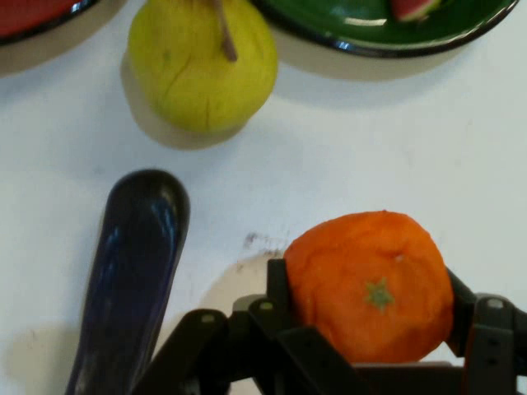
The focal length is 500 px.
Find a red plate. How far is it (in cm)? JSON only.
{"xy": [33, 16], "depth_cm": 24.9}
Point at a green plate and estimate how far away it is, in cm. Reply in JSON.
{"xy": [387, 37], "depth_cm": 29.6}
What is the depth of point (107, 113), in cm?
28.0
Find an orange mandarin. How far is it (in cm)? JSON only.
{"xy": [370, 284], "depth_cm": 14.8}
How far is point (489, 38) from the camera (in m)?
0.329
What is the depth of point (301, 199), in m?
0.288
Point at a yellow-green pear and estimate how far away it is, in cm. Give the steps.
Pixel: (202, 67)
Edge pixels: (130, 67), (277, 67)
Apparent size = 277 - 130 = 147 px
True size ≈ 7.2 cm
Distance from the camera = focal length · true size / apparent size = 500 · 7.2 / 147 = 24.5 cm
